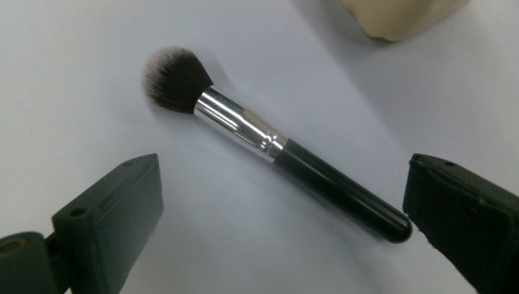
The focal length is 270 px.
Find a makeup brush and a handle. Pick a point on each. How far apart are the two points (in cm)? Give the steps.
Makeup brush: at (180, 90), depth ~ 13.5 cm
Handle: at (300, 163), depth ~ 13.6 cm
Difference in the image plane ~ 7.2 cm
Depth difference = 13.6 - 13.5 = 0.1 cm
Straight-line distance = sqrt(difference in the image plane**2 + depth difference**2) = sqrt(7.2**2 + 0.1**2) = 7.2 cm
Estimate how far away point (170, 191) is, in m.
0.15
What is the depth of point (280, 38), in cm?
16.4
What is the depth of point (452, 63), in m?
0.16
